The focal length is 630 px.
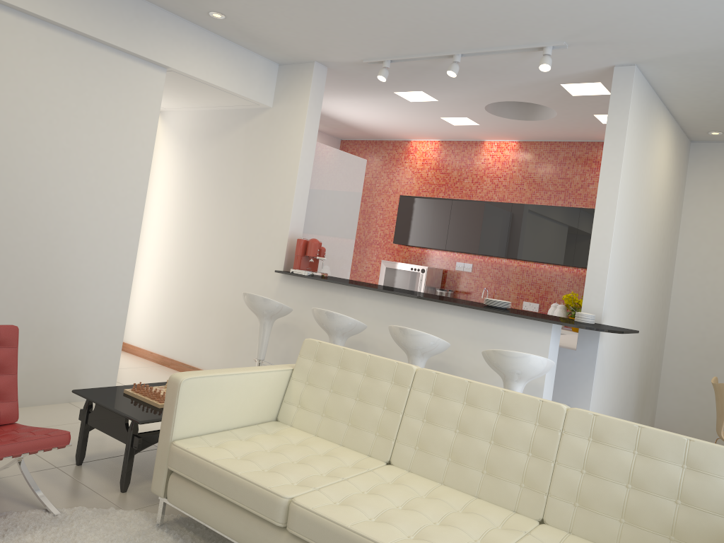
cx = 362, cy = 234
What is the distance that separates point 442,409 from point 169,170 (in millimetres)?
4931

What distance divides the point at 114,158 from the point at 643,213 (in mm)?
4397

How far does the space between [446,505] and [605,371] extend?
2.68m

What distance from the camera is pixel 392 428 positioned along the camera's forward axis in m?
3.16

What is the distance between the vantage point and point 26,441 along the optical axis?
2828 mm

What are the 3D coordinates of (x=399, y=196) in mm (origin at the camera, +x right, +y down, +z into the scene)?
(526, -544, 8874)

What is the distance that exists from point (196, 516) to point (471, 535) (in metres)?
1.24

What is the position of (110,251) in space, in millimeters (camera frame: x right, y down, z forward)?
(-2004, 134, 4990)

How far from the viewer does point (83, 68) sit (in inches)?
184

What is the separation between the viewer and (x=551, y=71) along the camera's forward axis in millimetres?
5196

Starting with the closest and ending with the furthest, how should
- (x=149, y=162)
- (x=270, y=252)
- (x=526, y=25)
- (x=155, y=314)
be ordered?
(x=526, y=25)
(x=149, y=162)
(x=270, y=252)
(x=155, y=314)

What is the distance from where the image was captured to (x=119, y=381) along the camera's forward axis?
18.7 ft

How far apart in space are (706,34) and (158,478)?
4.19 metres

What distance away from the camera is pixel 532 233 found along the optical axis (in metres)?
7.28

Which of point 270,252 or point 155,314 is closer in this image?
point 270,252

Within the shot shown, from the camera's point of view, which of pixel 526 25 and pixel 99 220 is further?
pixel 99 220

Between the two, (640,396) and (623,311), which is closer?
(623,311)

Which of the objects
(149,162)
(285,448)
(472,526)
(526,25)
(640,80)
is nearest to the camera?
(472,526)

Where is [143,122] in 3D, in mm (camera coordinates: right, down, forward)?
(-1787, -914, 5112)

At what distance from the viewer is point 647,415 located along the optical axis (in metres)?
6.30

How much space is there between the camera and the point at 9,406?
3229 mm

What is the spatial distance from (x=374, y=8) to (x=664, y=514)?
352cm

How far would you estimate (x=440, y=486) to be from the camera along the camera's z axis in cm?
288
